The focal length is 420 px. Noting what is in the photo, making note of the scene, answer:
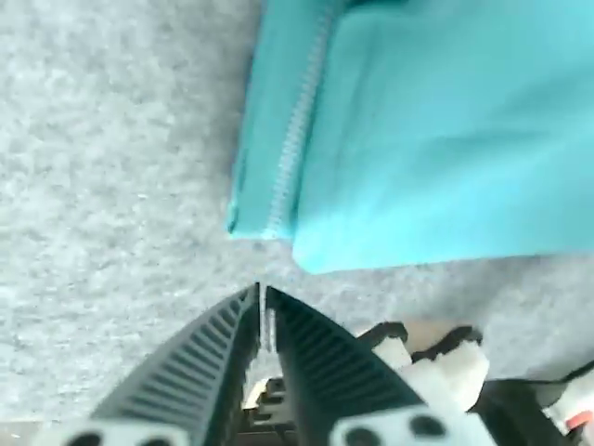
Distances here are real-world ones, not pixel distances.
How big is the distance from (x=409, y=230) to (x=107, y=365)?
136 millimetres

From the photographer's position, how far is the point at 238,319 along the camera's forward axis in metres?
0.109

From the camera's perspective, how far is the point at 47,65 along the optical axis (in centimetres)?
9.8

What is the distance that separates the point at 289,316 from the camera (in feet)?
0.374

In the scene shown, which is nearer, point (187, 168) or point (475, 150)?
point (187, 168)

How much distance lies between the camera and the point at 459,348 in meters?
0.237

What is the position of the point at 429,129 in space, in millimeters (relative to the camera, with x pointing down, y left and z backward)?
(-31, -43, -137)

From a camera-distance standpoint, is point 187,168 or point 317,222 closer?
point 187,168

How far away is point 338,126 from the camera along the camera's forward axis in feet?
0.419

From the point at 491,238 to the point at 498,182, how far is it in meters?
0.032

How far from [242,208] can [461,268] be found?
0.111m

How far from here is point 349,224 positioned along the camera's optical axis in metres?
0.157

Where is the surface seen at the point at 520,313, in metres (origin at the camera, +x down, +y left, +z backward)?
(0.050, -0.126, -0.237)

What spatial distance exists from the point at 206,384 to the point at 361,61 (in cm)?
9.1

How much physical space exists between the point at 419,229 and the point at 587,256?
112mm

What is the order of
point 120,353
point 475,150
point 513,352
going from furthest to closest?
point 513,352 → point 120,353 → point 475,150

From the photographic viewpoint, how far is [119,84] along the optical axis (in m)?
0.104

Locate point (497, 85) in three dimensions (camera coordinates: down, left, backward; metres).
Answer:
(-0.043, -0.063, -0.133)

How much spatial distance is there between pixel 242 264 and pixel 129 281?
4.0 centimetres

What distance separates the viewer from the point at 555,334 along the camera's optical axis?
0.268 metres

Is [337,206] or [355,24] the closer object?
[355,24]

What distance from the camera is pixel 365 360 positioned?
0.095m

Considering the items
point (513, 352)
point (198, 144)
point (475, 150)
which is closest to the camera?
point (198, 144)
